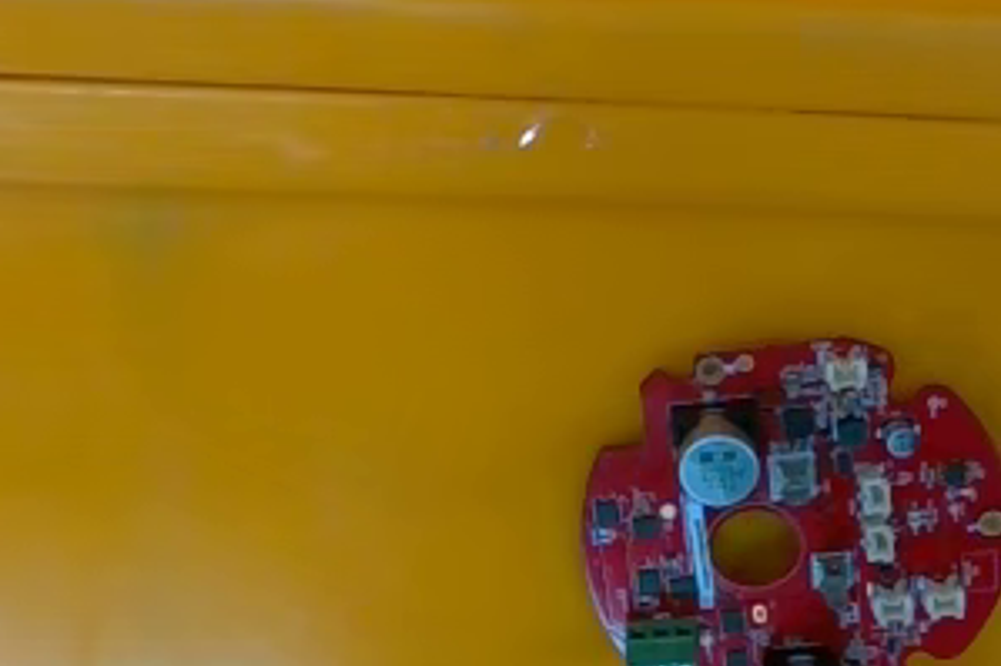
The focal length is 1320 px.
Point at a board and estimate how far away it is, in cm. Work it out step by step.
Location: (791, 547)
Endpoints: (617, 446), (983, 628)
Size in the image = √((983 - 617)² + (628 - 446)²) = 409 px
True size ≈ 9.0 cm
Depth = focal length × true size / size in the image = 1320 × 9.0 / 409 = 29.0 cm
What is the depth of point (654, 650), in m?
0.284
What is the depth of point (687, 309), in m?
0.272
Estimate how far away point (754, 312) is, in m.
0.273
